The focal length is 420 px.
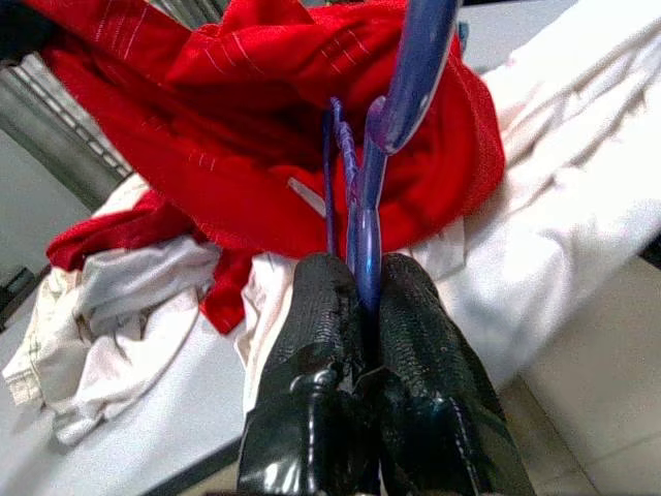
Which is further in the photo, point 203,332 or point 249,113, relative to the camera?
point 203,332

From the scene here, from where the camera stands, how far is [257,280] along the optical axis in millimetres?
321

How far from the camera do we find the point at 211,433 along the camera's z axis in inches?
9.91

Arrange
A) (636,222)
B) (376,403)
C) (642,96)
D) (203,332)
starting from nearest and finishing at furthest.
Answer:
(376,403)
(636,222)
(642,96)
(203,332)

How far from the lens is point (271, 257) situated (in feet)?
1.05

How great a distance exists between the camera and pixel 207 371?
0.31 metres

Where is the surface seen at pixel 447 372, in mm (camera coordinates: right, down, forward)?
(17, 18, 59)

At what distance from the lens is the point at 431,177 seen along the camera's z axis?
20.6 centimetres

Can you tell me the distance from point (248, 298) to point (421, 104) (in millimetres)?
273

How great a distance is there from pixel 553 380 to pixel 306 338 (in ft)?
3.33

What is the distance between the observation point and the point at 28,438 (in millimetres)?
399

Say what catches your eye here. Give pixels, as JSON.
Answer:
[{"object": "purple hanger", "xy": [365, 223]}]

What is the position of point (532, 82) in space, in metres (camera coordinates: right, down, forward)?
(0.119, -0.095, 0.242)

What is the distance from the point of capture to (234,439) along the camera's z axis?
238 millimetres

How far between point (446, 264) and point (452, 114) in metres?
0.07

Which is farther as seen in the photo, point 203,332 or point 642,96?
point 203,332

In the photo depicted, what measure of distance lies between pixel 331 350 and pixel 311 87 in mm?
173

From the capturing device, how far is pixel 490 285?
20.0 cm
